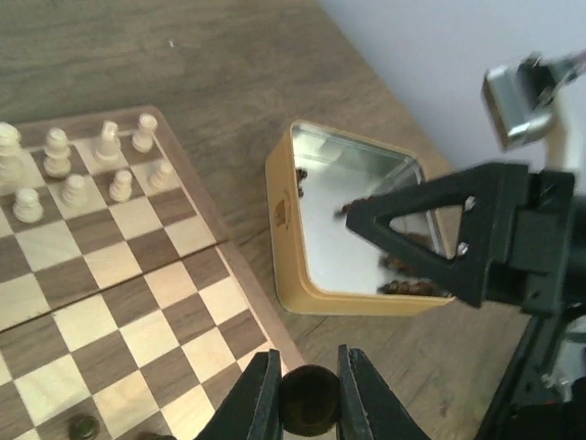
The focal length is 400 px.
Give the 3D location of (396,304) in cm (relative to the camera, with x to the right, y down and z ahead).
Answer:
(10.1, 8.2, 38.4)

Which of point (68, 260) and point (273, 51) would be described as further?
point (273, 51)

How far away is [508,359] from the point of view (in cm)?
47.8

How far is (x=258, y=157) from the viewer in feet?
1.427

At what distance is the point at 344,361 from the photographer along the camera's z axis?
81 mm

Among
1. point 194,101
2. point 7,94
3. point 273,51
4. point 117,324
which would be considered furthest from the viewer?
point 273,51

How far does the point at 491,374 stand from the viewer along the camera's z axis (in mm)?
452

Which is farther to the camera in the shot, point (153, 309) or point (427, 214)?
point (427, 214)

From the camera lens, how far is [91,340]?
260mm

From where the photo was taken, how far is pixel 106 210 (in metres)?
0.304

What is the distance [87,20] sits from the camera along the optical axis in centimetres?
41.1

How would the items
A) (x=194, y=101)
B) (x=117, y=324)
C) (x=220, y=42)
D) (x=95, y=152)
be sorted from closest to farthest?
(x=117, y=324), (x=95, y=152), (x=194, y=101), (x=220, y=42)

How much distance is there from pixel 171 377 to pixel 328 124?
1.185 feet

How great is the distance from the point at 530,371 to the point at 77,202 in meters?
0.518

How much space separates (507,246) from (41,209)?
0.287 metres

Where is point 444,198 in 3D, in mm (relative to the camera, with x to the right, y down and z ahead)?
(72, -10, 188)

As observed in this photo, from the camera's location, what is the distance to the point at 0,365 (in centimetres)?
23.3

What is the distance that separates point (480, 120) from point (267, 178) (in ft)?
1.262

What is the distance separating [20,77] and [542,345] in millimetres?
649

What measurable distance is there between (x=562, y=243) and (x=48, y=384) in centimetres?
28.3

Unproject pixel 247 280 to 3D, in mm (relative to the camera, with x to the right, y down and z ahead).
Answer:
(-37, 50, 333)

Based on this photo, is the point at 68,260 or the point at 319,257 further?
the point at 319,257

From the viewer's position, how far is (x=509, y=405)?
0.428m
